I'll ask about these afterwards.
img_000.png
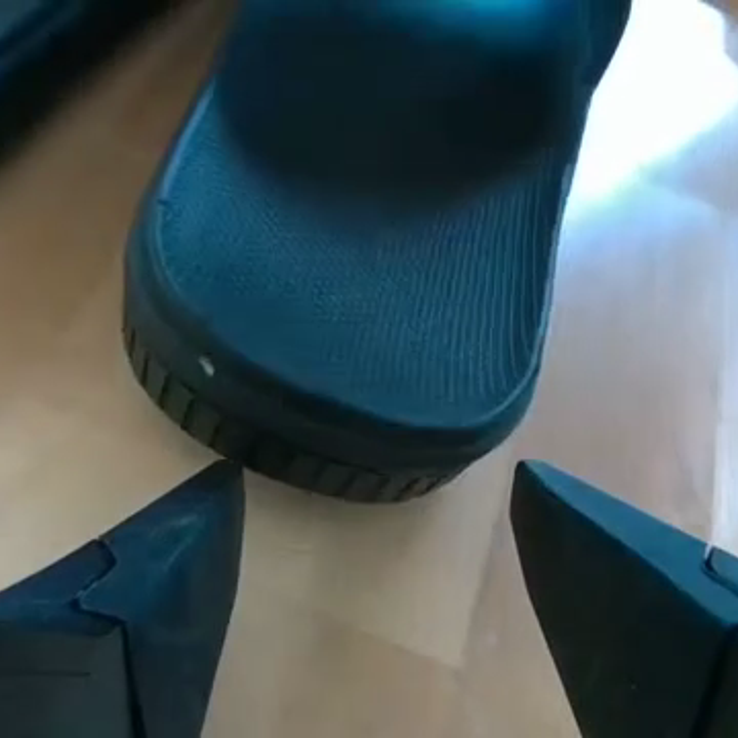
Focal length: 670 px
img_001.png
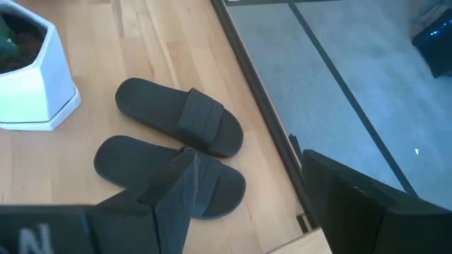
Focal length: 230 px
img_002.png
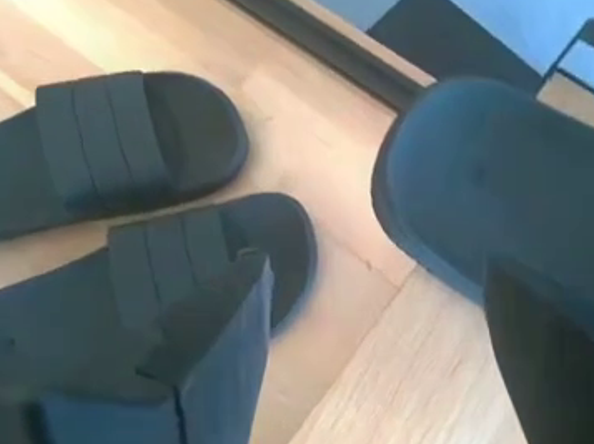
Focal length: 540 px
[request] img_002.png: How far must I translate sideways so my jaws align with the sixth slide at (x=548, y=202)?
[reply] 7 cm right.
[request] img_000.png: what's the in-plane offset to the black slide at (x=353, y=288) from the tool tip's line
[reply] Move the gripper 0 cm left and 3 cm up.
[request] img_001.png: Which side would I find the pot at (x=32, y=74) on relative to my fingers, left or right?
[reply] It's left for the pot at (x=32, y=74).
